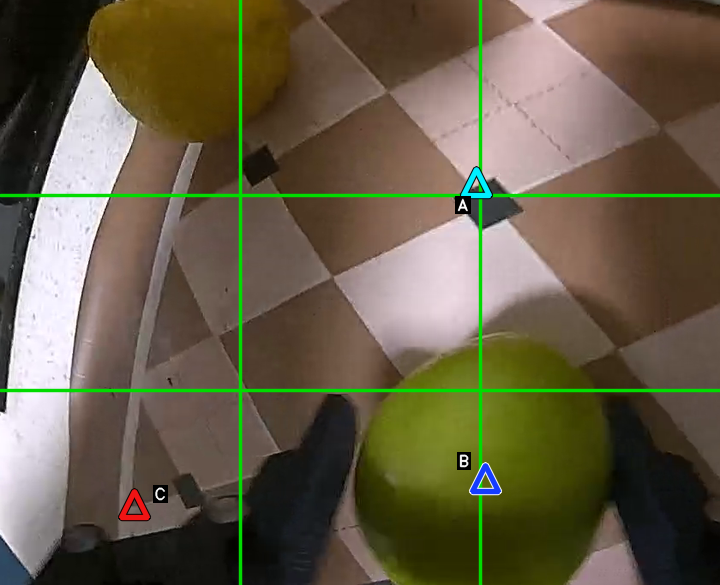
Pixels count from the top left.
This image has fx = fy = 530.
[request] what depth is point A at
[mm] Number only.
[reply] 141
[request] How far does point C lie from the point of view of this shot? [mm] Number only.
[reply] 197
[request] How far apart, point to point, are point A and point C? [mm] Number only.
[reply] 184
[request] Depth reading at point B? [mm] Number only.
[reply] 87
